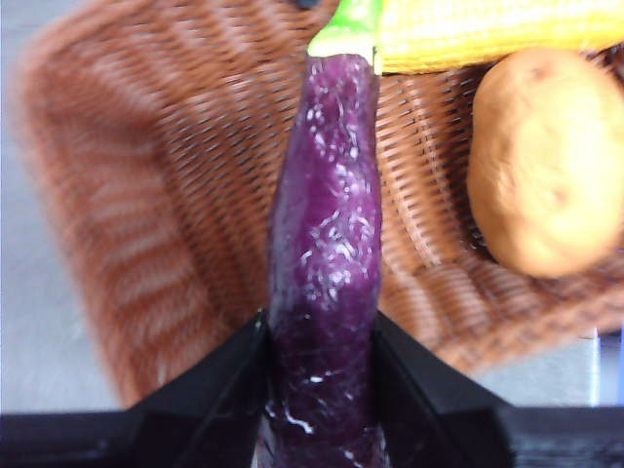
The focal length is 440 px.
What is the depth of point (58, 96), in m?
0.217
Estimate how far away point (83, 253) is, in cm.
20.1
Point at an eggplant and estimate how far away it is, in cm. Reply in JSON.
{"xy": [326, 244], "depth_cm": 9.4}
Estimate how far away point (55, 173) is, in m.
0.204
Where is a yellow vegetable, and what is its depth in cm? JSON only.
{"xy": [487, 33], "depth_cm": 19.6}
